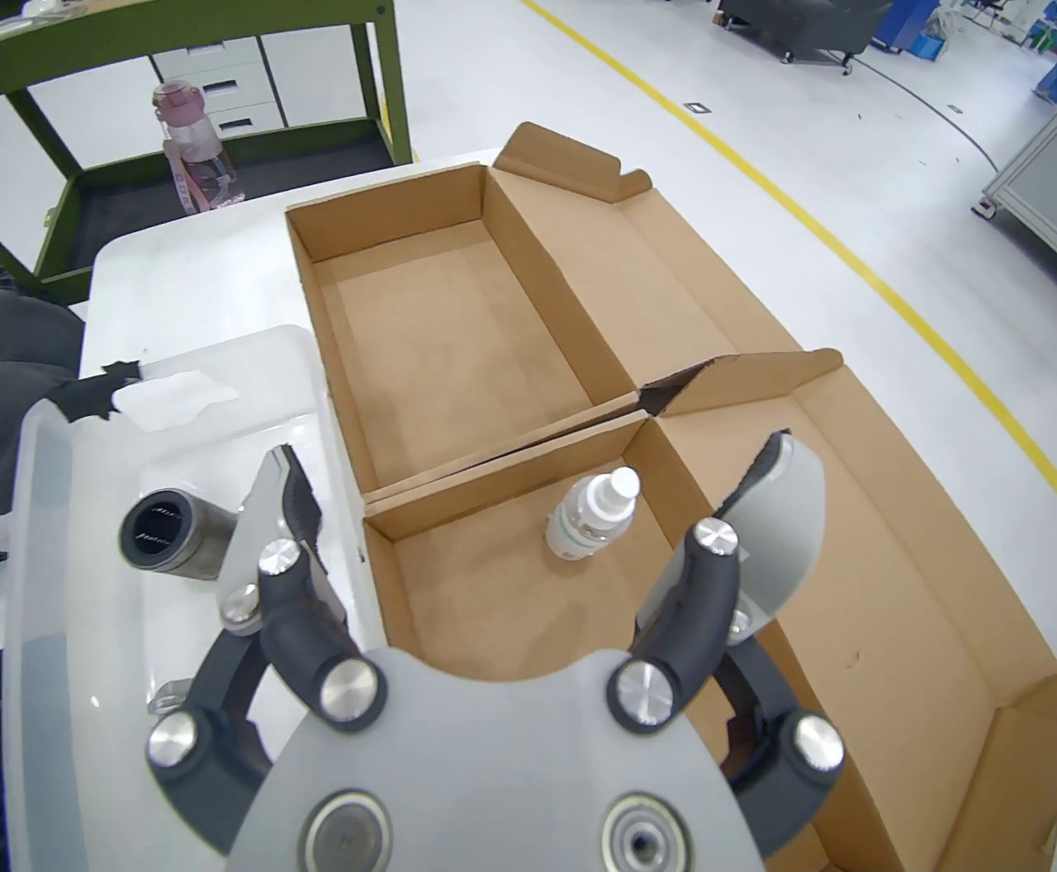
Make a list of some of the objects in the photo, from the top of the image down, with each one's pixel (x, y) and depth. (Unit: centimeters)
1. black sofa: [846, 27]; 231.3 cm
2. white drawer cabinet: [178, 63]; 122.0 cm
3. pink water bottle: [205, 177]; 70.1 cm
4. cardboard box: [462, 317]; 40.8 cm
5. white plastic bottle: [596, 510]; 20.6 cm
6. cardboard box: [555, 626]; 28.3 cm

